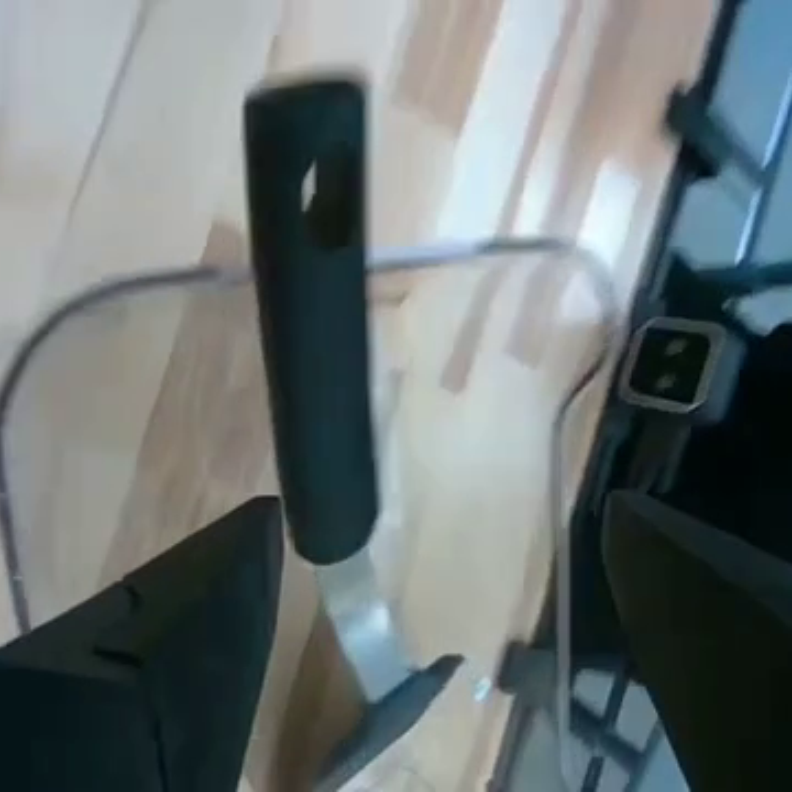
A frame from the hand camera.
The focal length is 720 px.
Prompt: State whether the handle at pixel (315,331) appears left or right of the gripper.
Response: left

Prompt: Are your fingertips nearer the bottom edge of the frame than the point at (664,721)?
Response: no

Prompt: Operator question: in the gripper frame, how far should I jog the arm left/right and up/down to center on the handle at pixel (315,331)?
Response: left by 23 mm / up by 24 mm

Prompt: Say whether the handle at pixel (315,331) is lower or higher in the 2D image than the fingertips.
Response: higher

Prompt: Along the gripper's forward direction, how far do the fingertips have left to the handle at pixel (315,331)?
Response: 28 mm

